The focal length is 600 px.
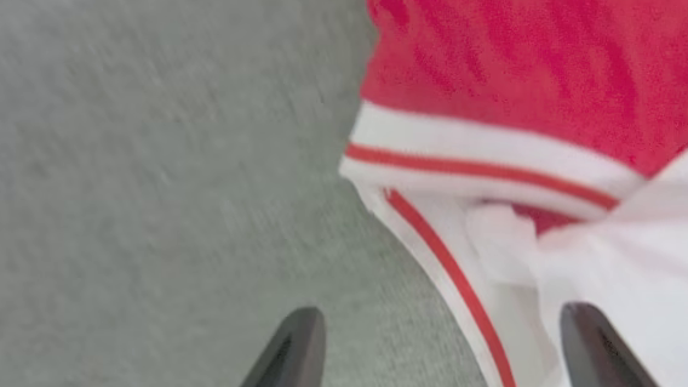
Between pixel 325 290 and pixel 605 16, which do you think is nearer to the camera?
pixel 605 16

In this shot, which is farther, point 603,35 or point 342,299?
point 342,299

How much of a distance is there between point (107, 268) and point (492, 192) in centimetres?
10.9

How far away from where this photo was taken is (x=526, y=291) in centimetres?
15.4

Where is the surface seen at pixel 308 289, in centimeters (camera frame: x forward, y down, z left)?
(16.6, 2.6, 1.0)

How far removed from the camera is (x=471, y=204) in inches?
5.80

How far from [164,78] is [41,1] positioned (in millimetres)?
33

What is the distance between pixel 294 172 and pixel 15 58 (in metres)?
0.076

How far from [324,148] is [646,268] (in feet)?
0.286

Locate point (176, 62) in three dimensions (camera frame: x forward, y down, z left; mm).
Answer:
(162, -33, 42)

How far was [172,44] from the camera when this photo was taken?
161 millimetres

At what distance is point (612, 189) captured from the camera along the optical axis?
13.6 cm

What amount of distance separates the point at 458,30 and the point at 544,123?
0.029 metres

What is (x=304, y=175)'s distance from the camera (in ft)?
0.531

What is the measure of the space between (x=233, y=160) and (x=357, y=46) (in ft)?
0.147

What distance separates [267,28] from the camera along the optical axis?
15.6 centimetres

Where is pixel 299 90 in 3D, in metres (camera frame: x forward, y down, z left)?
(0.159, -0.026, 0.011)

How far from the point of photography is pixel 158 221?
172 millimetres

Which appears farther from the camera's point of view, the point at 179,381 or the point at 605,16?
the point at 179,381

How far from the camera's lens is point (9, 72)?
0.553 feet

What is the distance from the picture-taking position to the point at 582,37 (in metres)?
0.132
